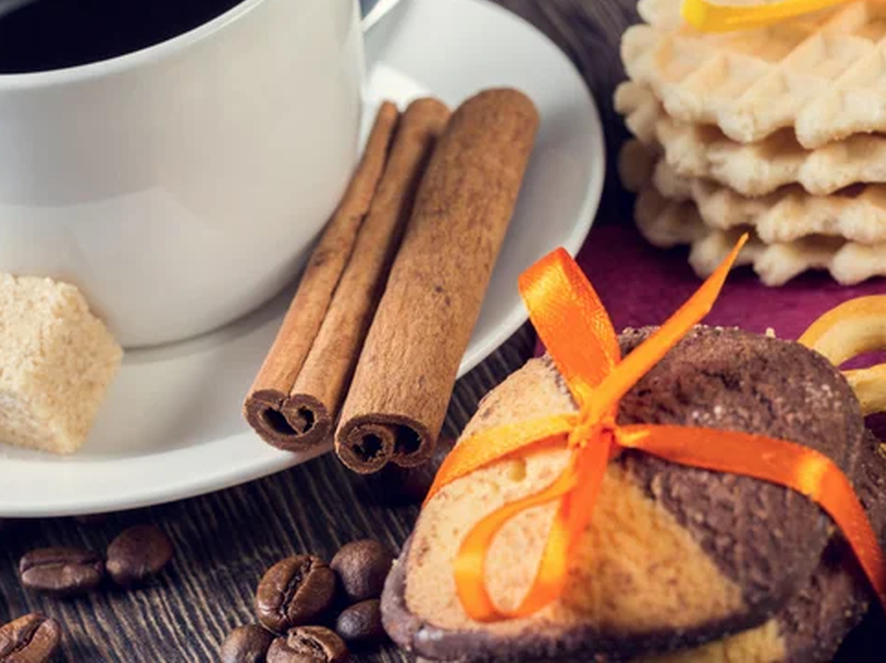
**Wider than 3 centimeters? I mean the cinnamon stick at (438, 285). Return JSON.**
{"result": false}

